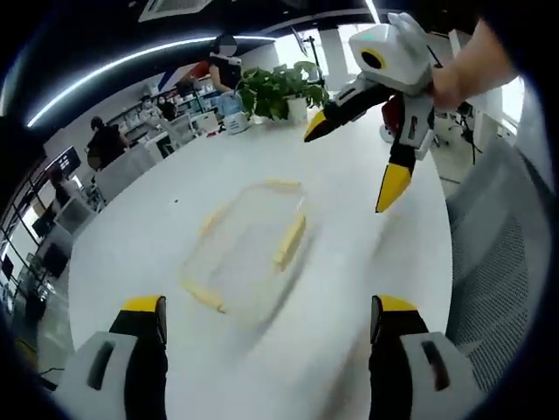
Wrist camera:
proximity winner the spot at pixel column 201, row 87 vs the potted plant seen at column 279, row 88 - The potted plant seen at column 279, row 88.
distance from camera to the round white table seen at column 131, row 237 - 14.9 inches.
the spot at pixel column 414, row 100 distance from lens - 4.7 inches.
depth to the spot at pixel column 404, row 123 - 5.1 inches.
